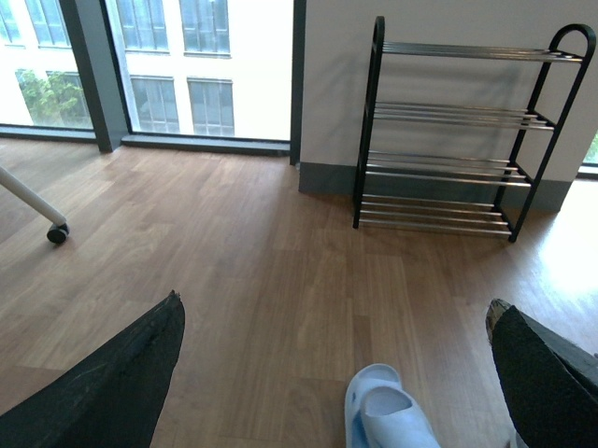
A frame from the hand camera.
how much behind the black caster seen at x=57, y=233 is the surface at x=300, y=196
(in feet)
around 0.8 ft
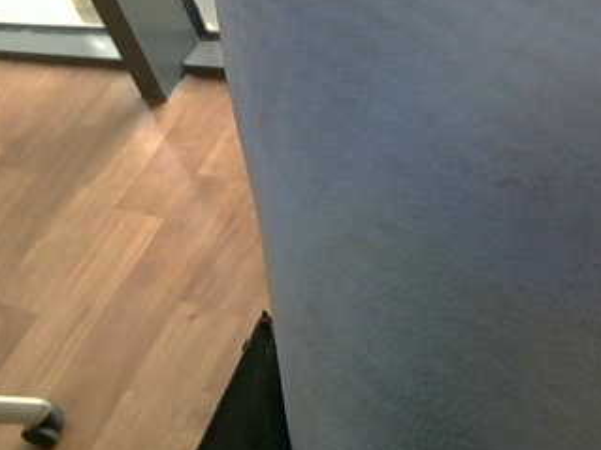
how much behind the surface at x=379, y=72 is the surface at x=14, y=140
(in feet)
around 4.2 ft
